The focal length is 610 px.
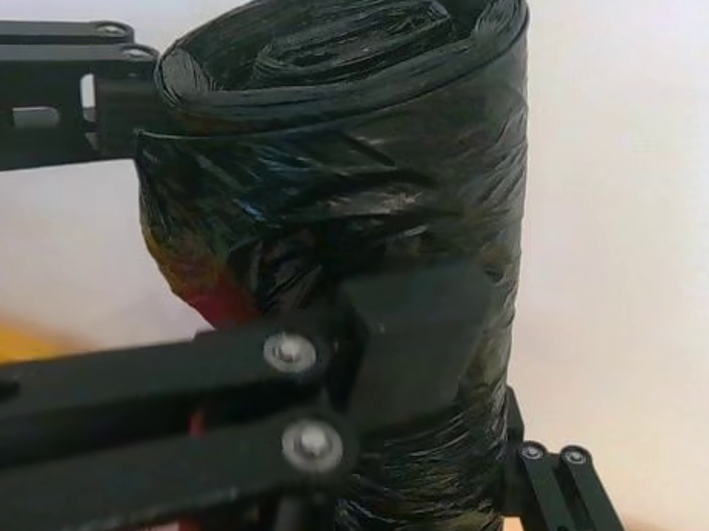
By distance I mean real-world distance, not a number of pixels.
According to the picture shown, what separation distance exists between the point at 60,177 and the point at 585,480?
26.1cm

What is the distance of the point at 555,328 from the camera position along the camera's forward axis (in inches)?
9.92

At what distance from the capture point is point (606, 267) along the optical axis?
0.758 feet

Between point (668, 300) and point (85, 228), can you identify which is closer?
point (668, 300)

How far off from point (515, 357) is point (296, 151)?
0.20 meters

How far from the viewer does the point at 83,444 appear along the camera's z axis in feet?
0.24

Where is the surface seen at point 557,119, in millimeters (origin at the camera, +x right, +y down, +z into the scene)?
(71, -51, 209)

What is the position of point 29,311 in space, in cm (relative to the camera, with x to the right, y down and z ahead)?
(-17.9, 2.6, 34.2)

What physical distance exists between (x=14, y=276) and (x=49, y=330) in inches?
1.38

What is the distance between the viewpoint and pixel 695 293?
0.22 meters

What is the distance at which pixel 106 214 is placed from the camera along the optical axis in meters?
0.29

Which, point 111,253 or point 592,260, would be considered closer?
point 592,260

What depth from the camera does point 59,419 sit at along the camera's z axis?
0.07 metres

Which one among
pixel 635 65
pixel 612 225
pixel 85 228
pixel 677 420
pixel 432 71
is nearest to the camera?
pixel 432 71

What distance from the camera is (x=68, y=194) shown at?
11.59 inches

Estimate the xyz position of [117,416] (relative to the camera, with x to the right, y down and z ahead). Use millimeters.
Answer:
(-29, 18, 74)

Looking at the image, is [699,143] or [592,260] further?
[592,260]

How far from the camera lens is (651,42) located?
186mm

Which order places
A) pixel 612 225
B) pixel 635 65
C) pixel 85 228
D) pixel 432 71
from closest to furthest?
1. pixel 432 71
2. pixel 635 65
3. pixel 612 225
4. pixel 85 228

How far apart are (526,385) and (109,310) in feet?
0.71

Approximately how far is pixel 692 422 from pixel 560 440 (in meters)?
0.06

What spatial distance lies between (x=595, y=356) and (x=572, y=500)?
12.9cm

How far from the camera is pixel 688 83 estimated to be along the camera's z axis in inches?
7.43
